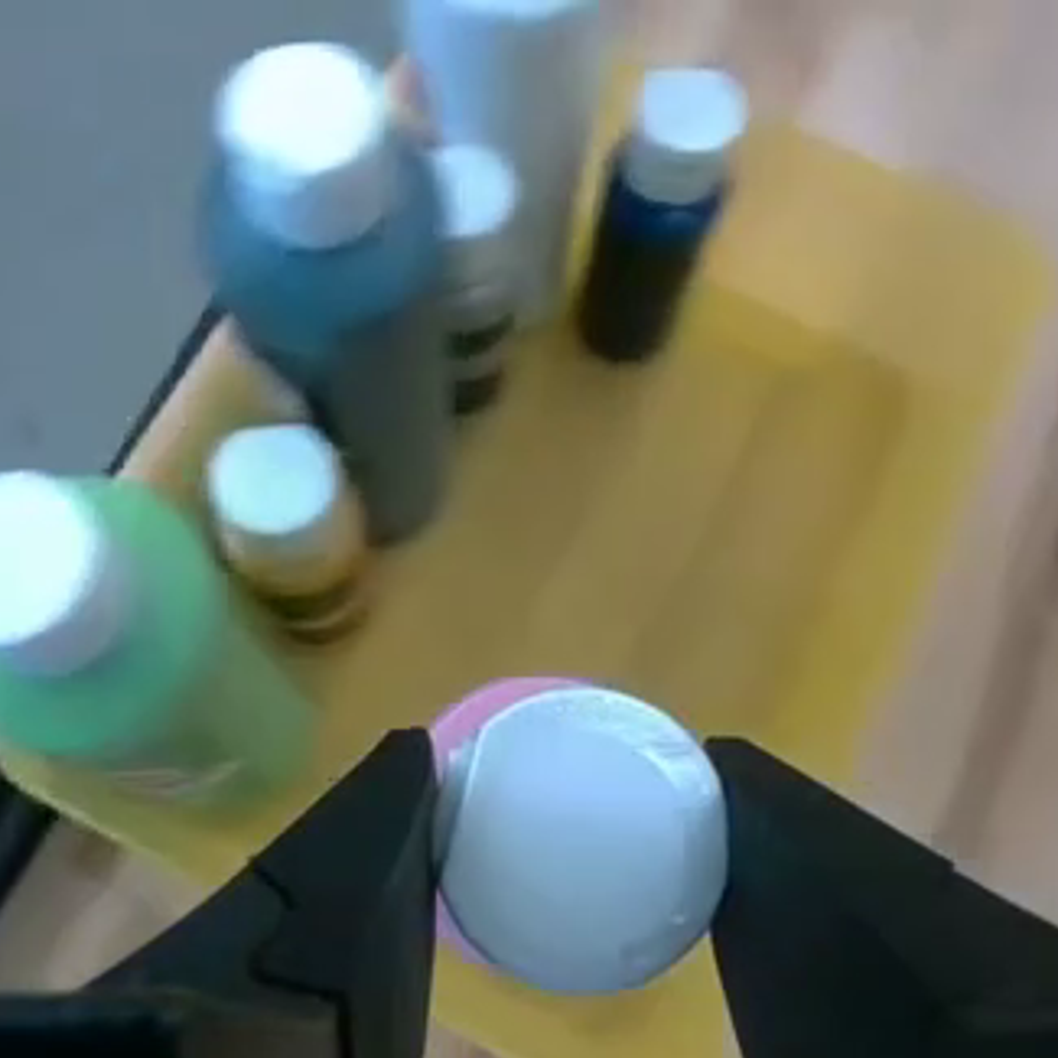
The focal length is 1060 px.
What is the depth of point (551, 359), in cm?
34.4
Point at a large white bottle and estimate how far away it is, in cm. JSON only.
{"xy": [532, 128], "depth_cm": 24.7}
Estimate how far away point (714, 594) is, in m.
0.32
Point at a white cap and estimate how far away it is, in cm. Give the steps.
Location: (301, 99)
Edges: (225, 155), (384, 137)
Apparent size = √((384 - 225)² + (155 - 137)²) = 160 px
Real size ≈ 2.7 cm
Depth = focal length × real size / apparent size = 1060 × 2.7 / 160 = 17.9 cm
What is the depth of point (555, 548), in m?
0.33
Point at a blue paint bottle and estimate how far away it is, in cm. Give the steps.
Location: (668, 183)
Edges: (603, 196), (708, 231)
Apparent size = √((708 - 603)² + (231 - 196)²) = 111 px
Real size ≈ 2.9 cm
Depth = focal length × real size / apparent size = 1060 × 2.9 / 111 = 27.7 cm
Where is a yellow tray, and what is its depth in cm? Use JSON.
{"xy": [682, 548], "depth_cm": 32.7}
